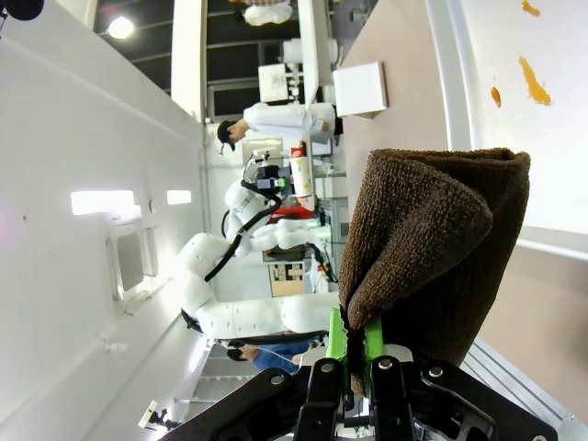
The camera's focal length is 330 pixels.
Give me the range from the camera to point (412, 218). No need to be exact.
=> 0.1 m
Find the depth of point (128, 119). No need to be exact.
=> 3.1 m
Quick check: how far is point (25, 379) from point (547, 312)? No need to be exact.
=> 2.2 m
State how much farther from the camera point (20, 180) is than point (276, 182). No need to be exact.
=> 0.5 m
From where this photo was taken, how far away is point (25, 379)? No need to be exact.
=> 1.4 m
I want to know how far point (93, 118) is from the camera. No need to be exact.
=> 2.4 m
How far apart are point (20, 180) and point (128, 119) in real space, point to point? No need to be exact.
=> 1.7 m
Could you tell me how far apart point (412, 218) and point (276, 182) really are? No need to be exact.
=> 0.9 m
